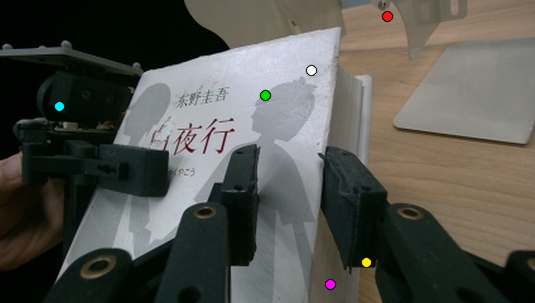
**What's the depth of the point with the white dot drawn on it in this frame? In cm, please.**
13 cm.

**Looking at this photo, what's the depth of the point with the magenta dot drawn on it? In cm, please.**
9 cm.

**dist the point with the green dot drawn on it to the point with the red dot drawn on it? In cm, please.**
36 cm.

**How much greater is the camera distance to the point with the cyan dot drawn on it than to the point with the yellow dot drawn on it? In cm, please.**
12 cm.

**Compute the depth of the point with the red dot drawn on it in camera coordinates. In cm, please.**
40 cm.

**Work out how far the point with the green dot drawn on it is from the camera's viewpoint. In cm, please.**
13 cm.

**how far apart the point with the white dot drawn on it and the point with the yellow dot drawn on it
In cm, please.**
9 cm.

